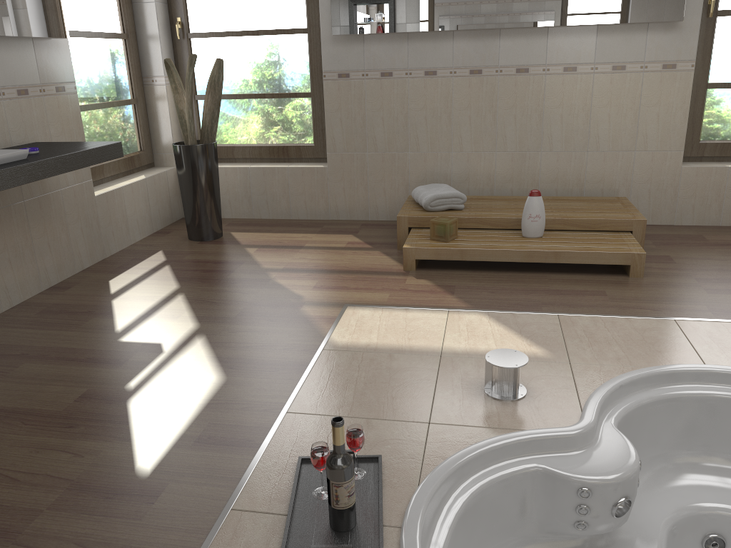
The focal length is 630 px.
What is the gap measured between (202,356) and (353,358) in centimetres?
63

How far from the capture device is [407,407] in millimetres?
2183

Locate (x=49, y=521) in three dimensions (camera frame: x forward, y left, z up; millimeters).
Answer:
(1692, 844, -663)

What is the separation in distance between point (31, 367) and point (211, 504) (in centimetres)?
128

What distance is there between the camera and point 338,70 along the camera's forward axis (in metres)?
4.41

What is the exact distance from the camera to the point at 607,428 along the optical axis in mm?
2111

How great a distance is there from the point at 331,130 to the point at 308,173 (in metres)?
0.37

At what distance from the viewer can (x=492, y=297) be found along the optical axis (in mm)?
3142

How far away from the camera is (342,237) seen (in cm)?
430

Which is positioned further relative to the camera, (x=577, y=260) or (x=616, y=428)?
(x=577, y=260)

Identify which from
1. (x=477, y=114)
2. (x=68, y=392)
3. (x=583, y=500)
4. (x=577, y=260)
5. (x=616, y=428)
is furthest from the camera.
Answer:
(x=477, y=114)

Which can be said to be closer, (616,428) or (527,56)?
(616,428)

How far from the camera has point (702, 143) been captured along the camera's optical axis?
428 cm

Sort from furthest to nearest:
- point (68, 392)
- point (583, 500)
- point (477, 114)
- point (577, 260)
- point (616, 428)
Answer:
point (477, 114) > point (577, 260) > point (68, 392) > point (616, 428) > point (583, 500)

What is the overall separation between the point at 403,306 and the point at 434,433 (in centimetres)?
109

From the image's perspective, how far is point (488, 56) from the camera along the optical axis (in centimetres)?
420

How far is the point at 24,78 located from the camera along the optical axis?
326 cm

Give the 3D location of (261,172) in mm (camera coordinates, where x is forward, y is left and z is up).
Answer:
(4759, 781, 765)

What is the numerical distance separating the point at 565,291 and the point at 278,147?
8.44 feet

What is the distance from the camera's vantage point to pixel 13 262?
322cm

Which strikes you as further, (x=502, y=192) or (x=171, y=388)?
(x=502, y=192)

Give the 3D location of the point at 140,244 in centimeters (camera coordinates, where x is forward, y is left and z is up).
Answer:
(429, 152, 20)

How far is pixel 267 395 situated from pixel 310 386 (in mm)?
165
